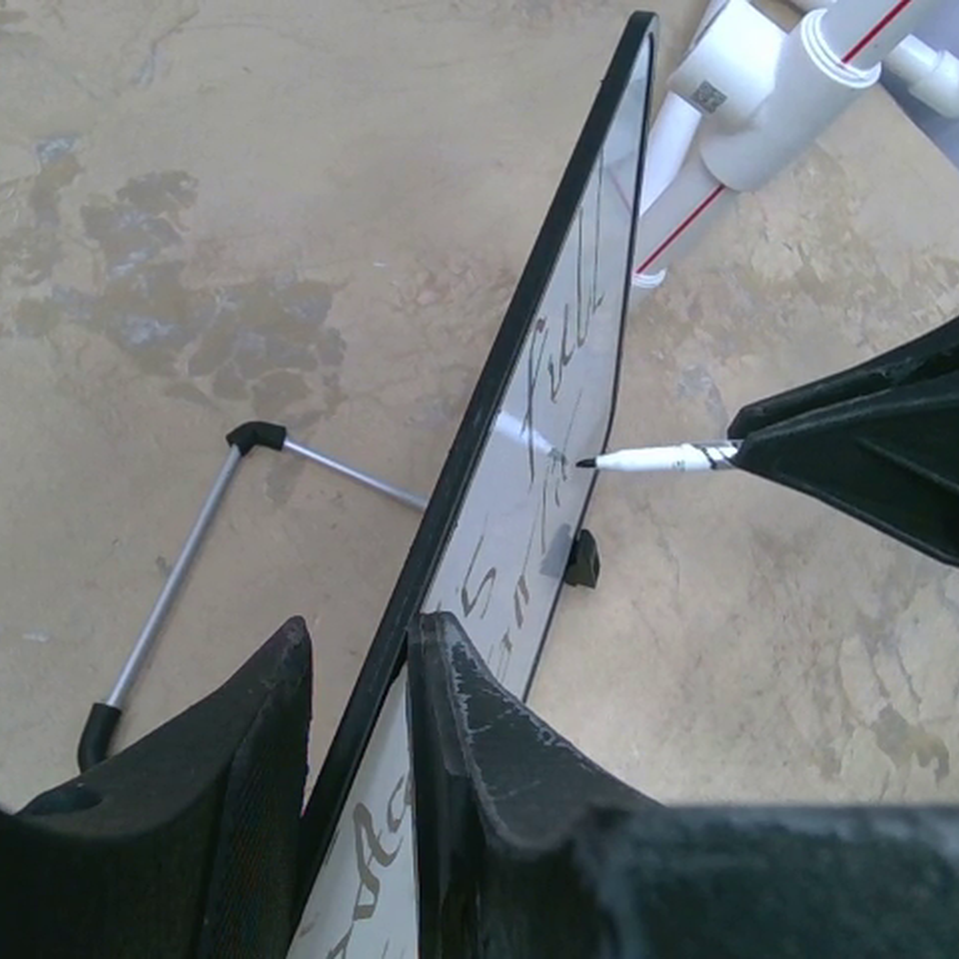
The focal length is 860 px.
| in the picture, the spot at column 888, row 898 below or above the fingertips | below |
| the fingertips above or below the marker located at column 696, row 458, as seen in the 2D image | below |
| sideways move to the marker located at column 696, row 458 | 0.101 meters right |
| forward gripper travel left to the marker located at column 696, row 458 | 0.118 meters |
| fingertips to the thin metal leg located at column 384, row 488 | 0.236 meters |
